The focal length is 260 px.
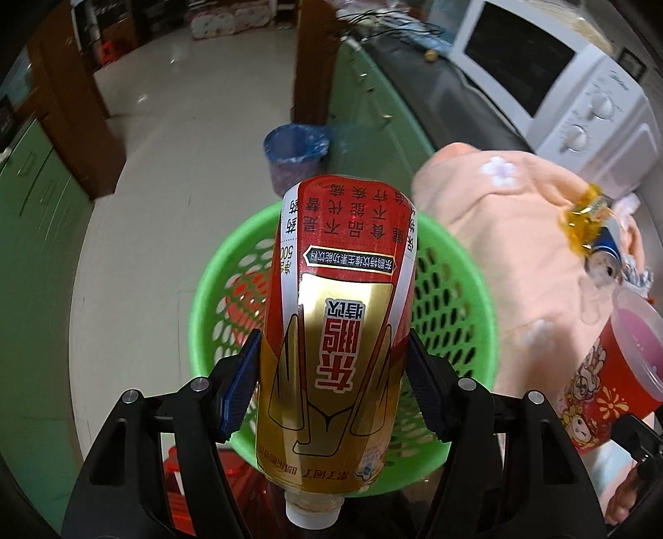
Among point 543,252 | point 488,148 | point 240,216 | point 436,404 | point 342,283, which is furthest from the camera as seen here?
point 240,216

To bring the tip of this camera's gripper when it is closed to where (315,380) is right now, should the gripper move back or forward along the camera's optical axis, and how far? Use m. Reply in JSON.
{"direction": "back", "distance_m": 0.045}

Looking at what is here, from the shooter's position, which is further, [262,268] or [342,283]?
[262,268]

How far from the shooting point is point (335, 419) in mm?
83

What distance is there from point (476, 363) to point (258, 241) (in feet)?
0.758

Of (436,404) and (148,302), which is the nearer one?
(436,404)

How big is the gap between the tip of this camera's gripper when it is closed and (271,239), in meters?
0.132

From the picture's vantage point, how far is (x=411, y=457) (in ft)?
0.543

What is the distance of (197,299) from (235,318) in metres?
0.063

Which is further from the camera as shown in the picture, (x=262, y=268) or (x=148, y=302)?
(x=148, y=302)

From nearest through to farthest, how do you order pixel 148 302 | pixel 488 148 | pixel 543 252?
pixel 543 252
pixel 488 148
pixel 148 302

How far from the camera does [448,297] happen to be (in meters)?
0.254

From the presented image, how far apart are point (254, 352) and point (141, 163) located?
1581 millimetres

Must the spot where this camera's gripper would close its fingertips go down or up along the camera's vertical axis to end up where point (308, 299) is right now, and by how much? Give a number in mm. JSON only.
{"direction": "up", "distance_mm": 24}

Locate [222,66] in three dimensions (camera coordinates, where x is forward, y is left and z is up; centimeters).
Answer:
(161.6, 100.9, 182.9)

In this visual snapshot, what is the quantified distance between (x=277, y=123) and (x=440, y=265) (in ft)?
4.636

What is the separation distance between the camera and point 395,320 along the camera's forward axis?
94 millimetres

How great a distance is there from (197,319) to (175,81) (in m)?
2.509

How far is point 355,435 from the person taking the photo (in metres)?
0.083

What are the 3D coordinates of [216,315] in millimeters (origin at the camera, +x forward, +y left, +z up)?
(191, 96, -38)

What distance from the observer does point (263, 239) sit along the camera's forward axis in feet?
0.732

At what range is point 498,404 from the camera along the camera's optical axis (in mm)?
64

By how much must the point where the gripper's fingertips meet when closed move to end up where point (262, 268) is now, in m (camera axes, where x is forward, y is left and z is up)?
(0.121, 0.072, 0.034)

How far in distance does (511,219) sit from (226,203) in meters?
1.082

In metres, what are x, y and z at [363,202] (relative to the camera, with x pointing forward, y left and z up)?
(0.099, -0.012, 0.026)

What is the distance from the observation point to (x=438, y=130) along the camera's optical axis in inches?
11.11

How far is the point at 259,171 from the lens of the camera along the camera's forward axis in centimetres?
113.2
